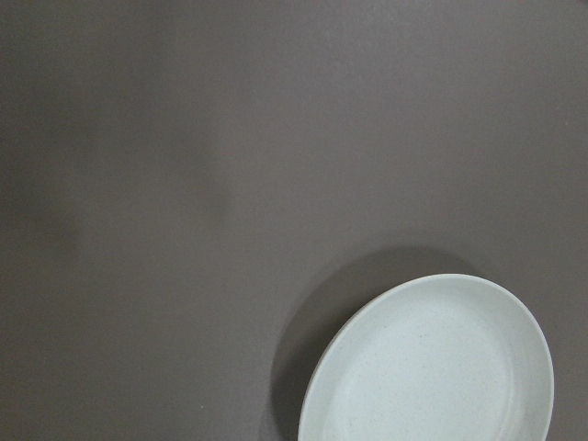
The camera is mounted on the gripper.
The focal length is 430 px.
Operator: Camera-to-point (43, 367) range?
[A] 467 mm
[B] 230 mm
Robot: B
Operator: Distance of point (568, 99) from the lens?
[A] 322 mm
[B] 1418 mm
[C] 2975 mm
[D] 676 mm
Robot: A
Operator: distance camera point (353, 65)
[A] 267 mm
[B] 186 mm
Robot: A
